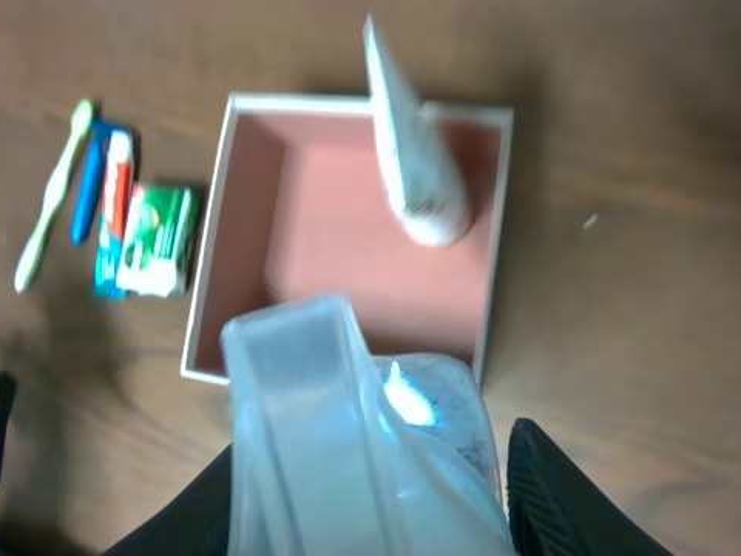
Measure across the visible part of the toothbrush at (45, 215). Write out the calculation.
Real size ≈ 19.2 cm
Edges: (18, 292), (88, 100)
Apparent size = √((88 − 18)² + (292 − 100)²) = 204 px
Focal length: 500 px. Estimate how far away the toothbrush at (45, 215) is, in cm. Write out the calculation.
Distance = focal length × real size ÷ apparent size = 500 × 19.2 ÷ 204 = 47.1 cm
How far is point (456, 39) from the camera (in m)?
0.410
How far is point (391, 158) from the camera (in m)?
0.196
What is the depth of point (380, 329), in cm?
39.8
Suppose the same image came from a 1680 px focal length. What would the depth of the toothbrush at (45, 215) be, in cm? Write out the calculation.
Distance = focal length × real size ÷ apparent size = 1680 × 19.2 ÷ 204 = 158.1 cm
